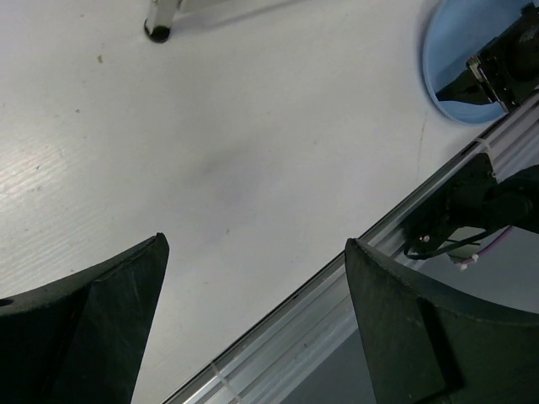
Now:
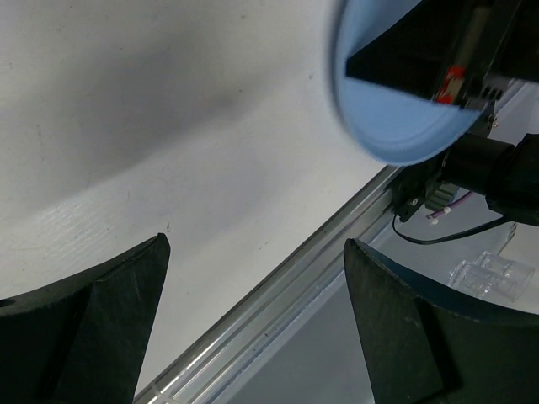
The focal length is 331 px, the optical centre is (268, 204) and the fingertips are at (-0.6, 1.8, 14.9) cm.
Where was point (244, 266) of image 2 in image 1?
[279, 274]
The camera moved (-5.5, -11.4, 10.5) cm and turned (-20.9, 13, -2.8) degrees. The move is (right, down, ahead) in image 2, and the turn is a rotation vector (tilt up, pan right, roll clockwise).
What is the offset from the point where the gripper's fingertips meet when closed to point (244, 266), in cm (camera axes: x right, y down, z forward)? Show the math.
In image 1: (279, 274)
Lens distortion: small
With the camera's turn undone = (279, 274) rotated by (20.9, -13, 2.8) degrees = (202, 150)
Disparity in y = 150 − 266 = -116 px
Pixels from centre = 150 − 204 = -54 px
Depth = (focal length × move down − pixels from centre × move ahead) ÷ disparity = (331 × (-11.4) − (-54) × 10.5) ÷ (-116) = (-3773.4 − (-567)) ÷ (-116) = -3206.4 ÷ (-116) = 27.6 cm
Right of the camera = (x − centre x) × depth ÷ focal length = (244 − 268) × 27.6 ÷ 331 = -2.0 cm
Down from the camera = (y − centre y) × depth ÷ focal length = (266 − 204) × 27.6 ÷ 331 = 5.2 cm
Offset = (right, down, depth) − fingertips = (-2.0, 5.2, 27.6) − (-0.6, 1.8, 14.9) = (-1.4, 3.4, 12.7) cm
Between the fingers? no
